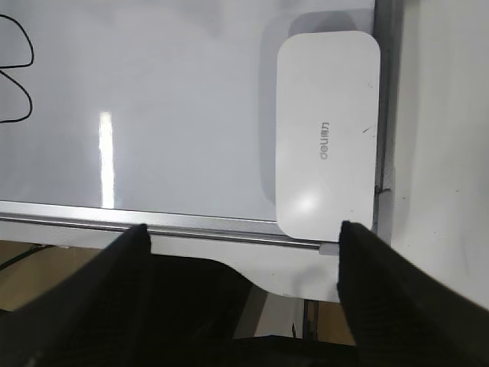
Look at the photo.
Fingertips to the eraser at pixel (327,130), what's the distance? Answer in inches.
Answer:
5.3
